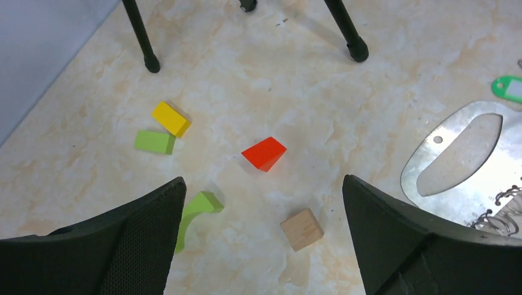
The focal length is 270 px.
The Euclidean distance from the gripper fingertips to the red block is 13.2 centimetres.
